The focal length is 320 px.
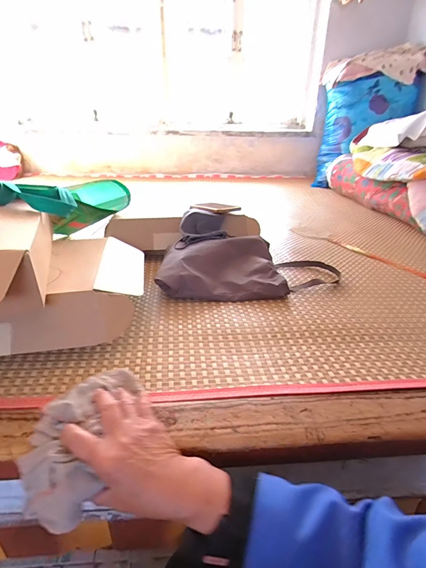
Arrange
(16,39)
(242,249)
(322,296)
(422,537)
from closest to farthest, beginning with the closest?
1. (422,537)
2. (322,296)
3. (242,249)
4. (16,39)

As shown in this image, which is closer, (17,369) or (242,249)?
(17,369)

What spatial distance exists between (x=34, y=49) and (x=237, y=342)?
2.032 m

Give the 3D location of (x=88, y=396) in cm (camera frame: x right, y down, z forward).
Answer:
(-15.3, 13.9, 39.9)

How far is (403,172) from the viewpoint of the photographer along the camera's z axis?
106.9 cm

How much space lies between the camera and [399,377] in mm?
472

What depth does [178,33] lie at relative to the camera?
66.74 inches

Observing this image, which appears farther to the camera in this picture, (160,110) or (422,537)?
(160,110)

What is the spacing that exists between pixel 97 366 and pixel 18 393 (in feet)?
0.338

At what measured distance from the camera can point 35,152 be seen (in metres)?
1.926

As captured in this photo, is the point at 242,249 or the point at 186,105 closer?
the point at 242,249

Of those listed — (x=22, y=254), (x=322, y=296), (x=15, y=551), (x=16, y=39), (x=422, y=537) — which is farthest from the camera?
(x=16, y=39)

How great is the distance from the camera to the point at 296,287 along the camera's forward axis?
70.0 cm

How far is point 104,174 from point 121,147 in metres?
0.204

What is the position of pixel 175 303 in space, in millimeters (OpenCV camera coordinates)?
(-75, 39, 638)

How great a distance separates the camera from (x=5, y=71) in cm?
173.2

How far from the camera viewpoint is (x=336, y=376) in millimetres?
471

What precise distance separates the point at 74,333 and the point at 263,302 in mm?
352

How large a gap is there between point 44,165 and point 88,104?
459 mm

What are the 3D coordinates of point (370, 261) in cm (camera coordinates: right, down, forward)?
(41.9, -6.1, 85.8)

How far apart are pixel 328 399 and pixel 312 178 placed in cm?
170.2

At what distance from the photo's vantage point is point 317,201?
5.680 feet

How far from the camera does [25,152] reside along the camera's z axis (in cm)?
190.4
